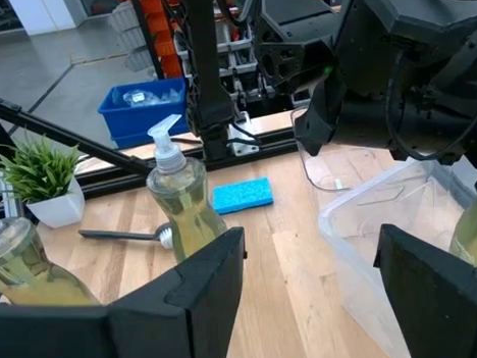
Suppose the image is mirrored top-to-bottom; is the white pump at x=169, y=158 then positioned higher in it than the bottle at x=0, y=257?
no
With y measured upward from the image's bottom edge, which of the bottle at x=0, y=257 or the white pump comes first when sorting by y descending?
the white pump
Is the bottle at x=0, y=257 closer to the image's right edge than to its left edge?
no
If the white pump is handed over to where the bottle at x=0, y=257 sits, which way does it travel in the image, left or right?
left
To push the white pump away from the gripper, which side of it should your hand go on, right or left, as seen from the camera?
right
